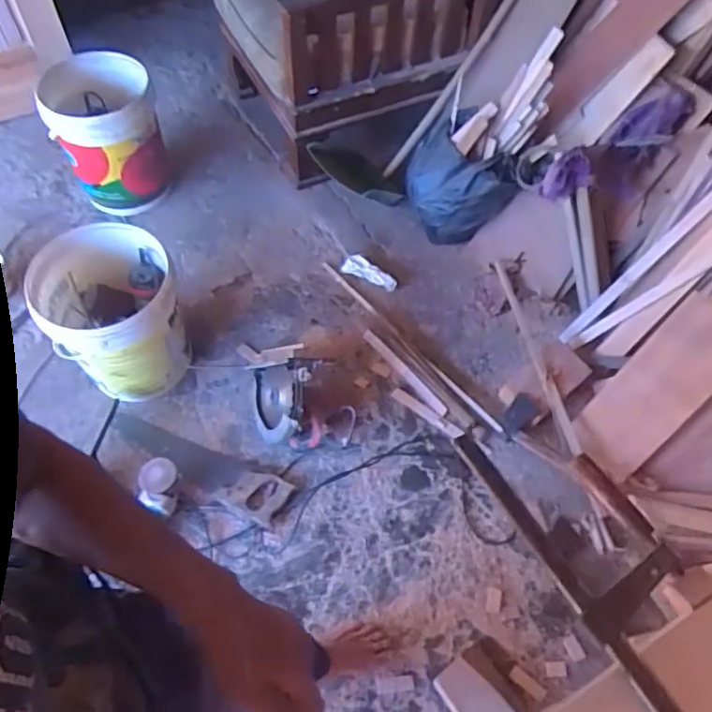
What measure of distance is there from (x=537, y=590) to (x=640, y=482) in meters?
0.371

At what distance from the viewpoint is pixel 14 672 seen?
0.987ft

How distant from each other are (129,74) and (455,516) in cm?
151.7

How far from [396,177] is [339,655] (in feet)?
4.700

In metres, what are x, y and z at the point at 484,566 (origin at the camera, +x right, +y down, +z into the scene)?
(0.296, 0.483, 1.371)

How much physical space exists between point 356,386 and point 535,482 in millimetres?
515

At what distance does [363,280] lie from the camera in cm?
177.0

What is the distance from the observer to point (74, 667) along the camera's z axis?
0.433 m

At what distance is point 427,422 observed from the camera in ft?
5.066

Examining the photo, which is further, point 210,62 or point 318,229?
point 210,62

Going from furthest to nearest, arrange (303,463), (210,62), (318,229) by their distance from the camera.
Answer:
(210,62) → (318,229) → (303,463)

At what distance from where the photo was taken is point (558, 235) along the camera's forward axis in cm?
171.0

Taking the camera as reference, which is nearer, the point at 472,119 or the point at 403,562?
the point at 403,562

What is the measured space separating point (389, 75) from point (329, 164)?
0.321 metres

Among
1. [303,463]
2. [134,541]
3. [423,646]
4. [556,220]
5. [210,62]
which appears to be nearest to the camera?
[134,541]

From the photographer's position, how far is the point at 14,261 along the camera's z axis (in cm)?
166.3

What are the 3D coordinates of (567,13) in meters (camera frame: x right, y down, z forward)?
(0.634, -1.028, 1.790)

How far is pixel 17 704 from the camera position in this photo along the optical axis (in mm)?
302

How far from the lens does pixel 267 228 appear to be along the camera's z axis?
6.179 ft

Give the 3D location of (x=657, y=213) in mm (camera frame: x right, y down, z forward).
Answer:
(813, -386, 1610)

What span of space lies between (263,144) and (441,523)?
1.387m

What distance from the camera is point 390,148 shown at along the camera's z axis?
1.928 meters
